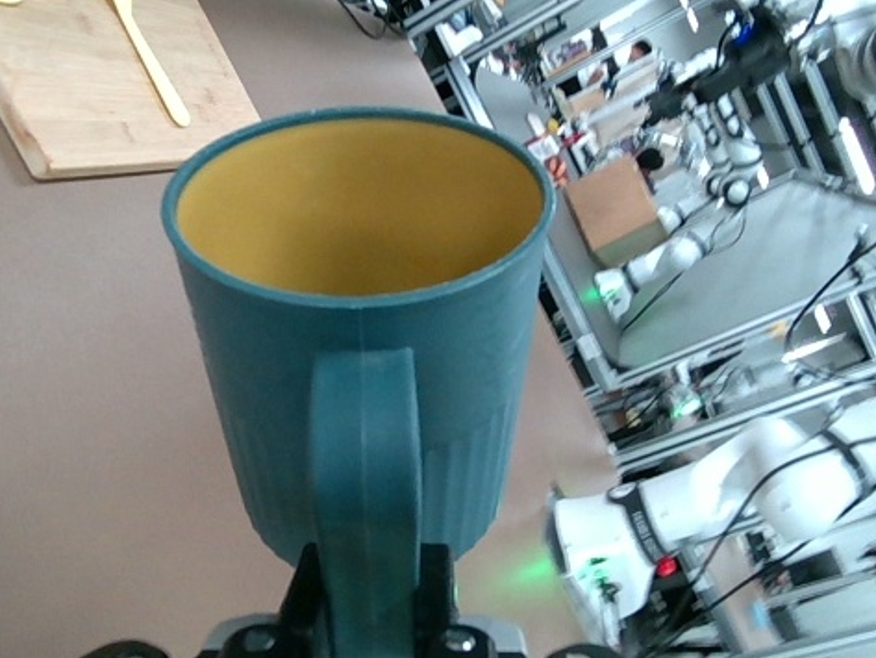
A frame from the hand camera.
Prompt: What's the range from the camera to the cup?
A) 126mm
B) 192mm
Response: B) 192mm

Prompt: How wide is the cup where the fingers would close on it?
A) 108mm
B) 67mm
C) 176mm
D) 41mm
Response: B) 67mm

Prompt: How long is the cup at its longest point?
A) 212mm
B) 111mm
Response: B) 111mm

